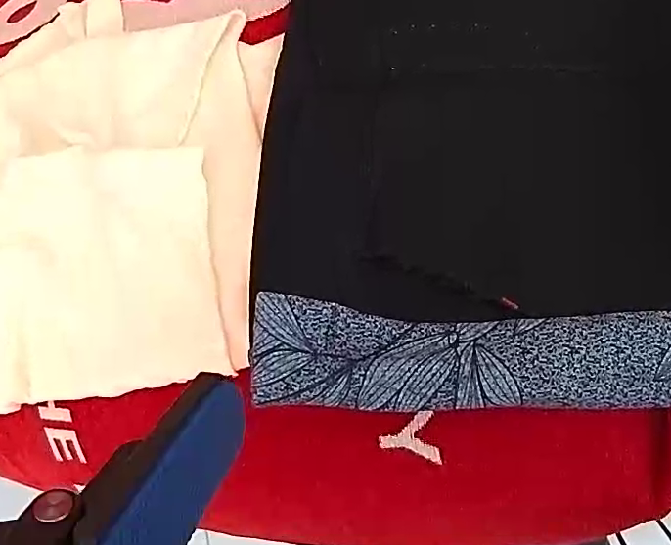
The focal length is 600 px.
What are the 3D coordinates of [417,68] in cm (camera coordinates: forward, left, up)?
(38.9, -5.2, 13.6)

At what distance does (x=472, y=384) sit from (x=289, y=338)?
10.9cm

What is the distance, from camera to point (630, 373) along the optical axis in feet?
1.007

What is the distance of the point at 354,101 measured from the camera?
0.396m

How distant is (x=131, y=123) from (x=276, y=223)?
17.0cm

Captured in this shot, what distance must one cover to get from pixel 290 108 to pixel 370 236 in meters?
0.113

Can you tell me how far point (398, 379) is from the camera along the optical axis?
0.337 m

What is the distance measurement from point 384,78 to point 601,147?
15.2 cm

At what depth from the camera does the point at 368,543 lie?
1.322 ft

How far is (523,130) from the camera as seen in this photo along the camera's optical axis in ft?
1.167

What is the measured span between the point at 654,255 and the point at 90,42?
48.5cm

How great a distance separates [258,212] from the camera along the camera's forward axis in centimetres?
39.0

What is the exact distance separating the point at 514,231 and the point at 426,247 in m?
0.053

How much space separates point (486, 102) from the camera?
36.8cm

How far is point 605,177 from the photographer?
0.329 metres

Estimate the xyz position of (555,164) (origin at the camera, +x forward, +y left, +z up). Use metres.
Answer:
(0.343, -0.131, 0.064)

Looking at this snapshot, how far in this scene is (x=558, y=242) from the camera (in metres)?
0.331

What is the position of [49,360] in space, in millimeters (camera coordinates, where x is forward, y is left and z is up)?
(449, 235, -74)
